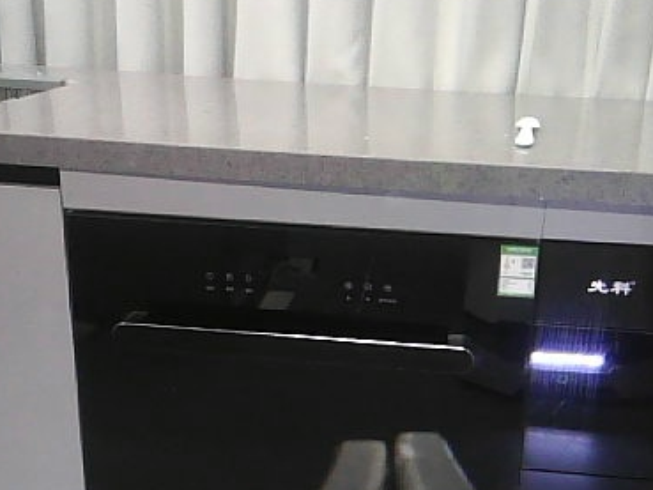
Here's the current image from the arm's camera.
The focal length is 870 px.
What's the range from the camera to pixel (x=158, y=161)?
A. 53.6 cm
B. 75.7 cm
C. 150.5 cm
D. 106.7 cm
D
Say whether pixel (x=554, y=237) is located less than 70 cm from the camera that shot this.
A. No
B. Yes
A
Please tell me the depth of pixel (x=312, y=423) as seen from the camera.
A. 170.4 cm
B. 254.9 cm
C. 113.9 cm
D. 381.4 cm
C
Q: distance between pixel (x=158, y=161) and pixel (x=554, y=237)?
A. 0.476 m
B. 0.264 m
A
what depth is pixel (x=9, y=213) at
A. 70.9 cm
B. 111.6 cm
B
